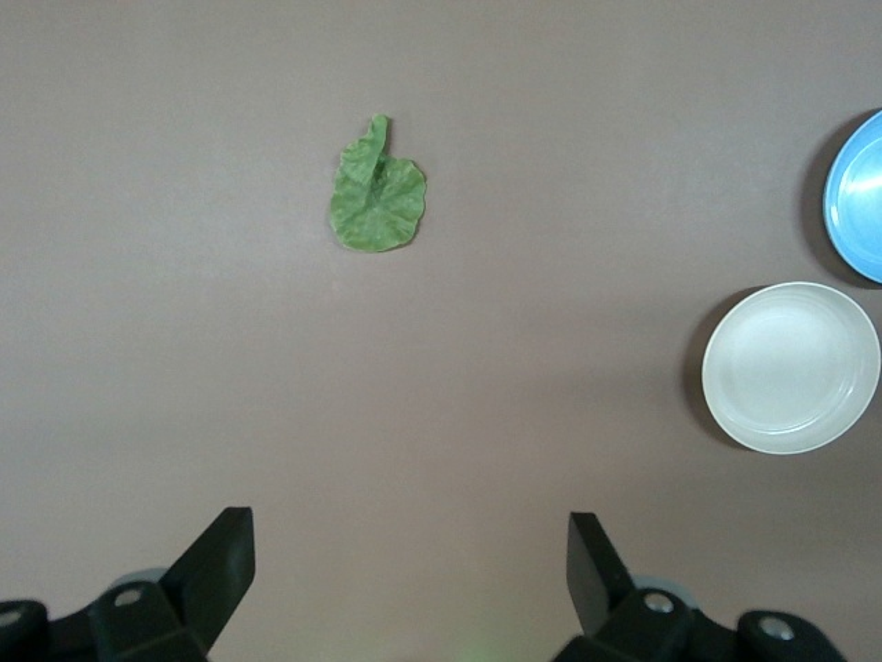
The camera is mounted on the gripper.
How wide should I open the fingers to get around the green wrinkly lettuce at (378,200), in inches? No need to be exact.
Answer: approximately 4 inches
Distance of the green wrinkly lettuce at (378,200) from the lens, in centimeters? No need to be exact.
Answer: approximately 60 centimeters
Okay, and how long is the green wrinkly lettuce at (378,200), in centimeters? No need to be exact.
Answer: approximately 15 centimeters
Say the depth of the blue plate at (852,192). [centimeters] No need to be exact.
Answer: approximately 58 centimeters
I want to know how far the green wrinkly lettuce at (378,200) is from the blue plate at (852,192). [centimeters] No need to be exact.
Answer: approximately 52 centimeters
